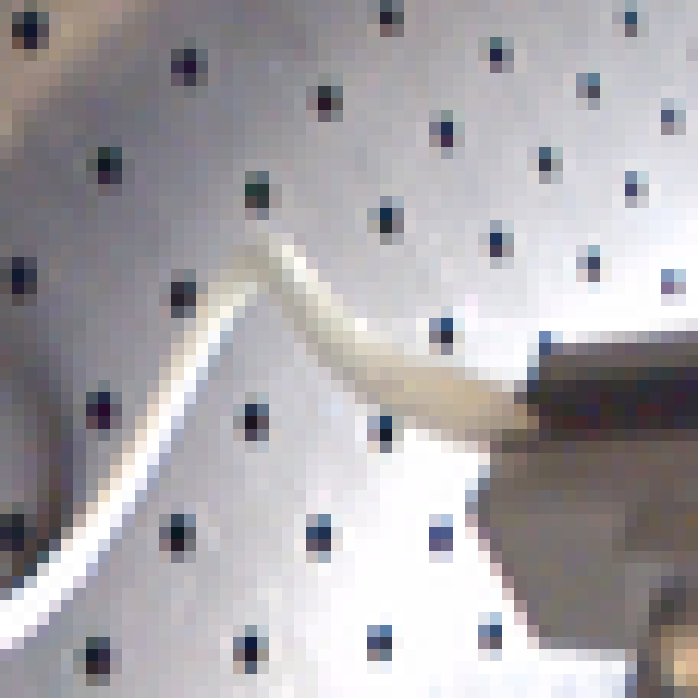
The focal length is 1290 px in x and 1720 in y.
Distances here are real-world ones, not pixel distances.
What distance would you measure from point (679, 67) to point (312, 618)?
16.9 centimetres

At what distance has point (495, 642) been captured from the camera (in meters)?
0.306

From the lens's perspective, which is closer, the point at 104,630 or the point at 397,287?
the point at 104,630

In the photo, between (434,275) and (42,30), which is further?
(434,275)

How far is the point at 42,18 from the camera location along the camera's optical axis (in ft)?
0.759

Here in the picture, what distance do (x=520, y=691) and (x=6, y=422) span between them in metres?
0.143

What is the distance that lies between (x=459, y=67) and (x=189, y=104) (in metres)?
0.076

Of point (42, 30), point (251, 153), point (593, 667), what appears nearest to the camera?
point (42, 30)

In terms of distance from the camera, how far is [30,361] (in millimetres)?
228

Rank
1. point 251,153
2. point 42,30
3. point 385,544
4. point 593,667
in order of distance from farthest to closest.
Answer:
1. point 593,667
2. point 385,544
3. point 251,153
4. point 42,30

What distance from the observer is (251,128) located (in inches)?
10.26

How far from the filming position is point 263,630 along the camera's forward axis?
26.0 cm

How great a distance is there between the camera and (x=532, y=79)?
1.035 feet

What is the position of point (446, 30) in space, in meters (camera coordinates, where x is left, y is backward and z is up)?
(-0.023, -0.297, 0.056)

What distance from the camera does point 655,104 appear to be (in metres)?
0.347

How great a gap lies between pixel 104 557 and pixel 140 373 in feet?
0.089

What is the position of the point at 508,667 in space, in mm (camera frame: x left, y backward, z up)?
(-39, -306, -57)

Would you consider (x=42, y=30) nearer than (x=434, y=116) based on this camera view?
Yes

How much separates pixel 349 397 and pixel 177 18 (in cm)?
7.1

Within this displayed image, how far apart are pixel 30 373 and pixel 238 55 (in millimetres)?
67

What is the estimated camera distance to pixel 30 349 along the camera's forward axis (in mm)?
228

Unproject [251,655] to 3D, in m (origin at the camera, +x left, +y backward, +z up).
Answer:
(0.020, -0.263, -0.048)

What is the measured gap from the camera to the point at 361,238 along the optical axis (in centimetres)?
27.9
